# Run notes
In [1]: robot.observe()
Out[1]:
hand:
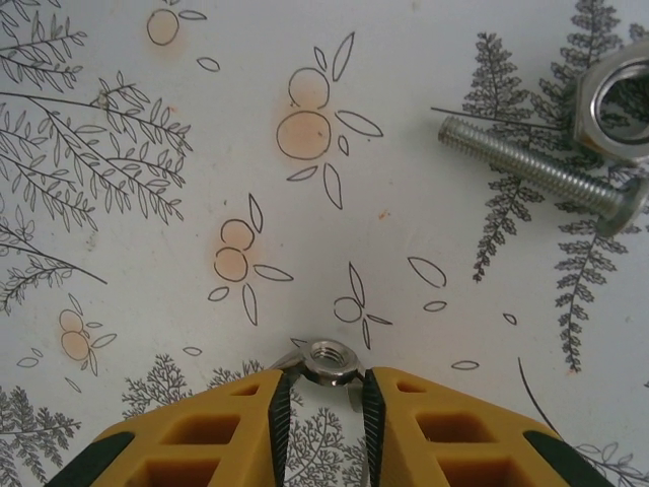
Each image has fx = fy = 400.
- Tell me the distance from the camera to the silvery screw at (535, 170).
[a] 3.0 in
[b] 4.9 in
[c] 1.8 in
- [a]
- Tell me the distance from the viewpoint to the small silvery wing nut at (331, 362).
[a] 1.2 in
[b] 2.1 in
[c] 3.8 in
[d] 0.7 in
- [c]
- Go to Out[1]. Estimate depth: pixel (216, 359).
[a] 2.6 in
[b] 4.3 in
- [b]
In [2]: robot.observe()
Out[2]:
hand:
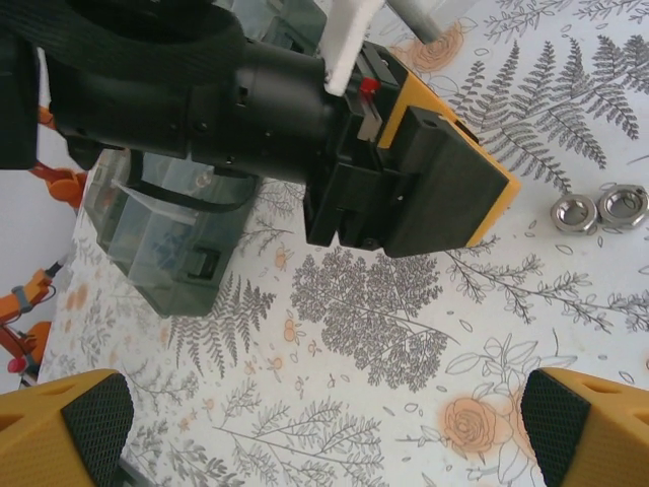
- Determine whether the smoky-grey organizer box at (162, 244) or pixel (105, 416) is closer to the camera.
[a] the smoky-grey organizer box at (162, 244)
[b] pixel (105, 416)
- [b]
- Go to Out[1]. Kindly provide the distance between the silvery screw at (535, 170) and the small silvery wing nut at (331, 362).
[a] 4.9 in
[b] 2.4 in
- [b]
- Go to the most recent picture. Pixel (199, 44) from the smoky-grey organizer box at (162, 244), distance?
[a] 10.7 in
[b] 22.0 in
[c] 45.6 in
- [a]
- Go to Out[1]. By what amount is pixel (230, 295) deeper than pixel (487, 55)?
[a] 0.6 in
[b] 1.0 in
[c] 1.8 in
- [b]
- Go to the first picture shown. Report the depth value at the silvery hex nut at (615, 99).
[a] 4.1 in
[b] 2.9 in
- [b]
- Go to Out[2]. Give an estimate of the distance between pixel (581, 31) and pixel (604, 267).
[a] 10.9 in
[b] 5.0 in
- [b]
